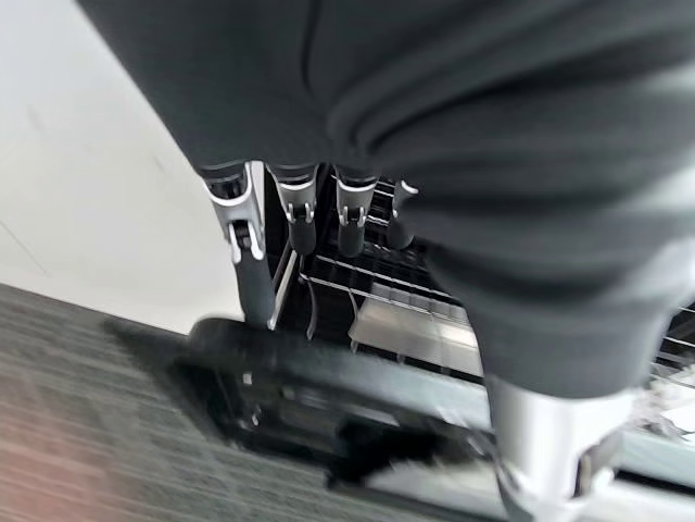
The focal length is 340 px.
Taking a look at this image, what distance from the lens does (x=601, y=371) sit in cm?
6.6

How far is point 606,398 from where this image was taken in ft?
0.243

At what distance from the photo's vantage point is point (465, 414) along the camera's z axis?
15.9 centimetres

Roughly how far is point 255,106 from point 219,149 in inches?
0.98

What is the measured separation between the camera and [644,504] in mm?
217

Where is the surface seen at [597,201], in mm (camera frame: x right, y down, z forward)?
(35, -12, 48)

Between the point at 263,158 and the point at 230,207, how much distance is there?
0.050 meters

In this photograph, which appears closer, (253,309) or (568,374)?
(568,374)

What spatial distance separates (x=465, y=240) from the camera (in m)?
0.061

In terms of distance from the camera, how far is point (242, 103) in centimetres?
7.2

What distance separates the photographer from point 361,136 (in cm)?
6.9

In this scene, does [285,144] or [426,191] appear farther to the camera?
[285,144]

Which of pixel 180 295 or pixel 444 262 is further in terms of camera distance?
pixel 180 295

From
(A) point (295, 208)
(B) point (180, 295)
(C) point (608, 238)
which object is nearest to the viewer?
(C) point (608, 238)

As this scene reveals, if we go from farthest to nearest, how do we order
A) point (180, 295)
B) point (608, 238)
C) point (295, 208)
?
point (180, 295) > point (295, 208) > point (608, 238)

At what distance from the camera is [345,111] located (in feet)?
0.213

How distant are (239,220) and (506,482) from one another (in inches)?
5.22

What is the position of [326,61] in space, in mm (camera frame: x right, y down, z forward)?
(-5, -37, 56)

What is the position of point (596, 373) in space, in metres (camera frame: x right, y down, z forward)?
(0.049, 0.018, 0.067)

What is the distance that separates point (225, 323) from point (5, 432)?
0.714m

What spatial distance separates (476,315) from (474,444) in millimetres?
134

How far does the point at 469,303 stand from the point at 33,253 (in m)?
0.806

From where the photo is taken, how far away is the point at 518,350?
6.4 cm
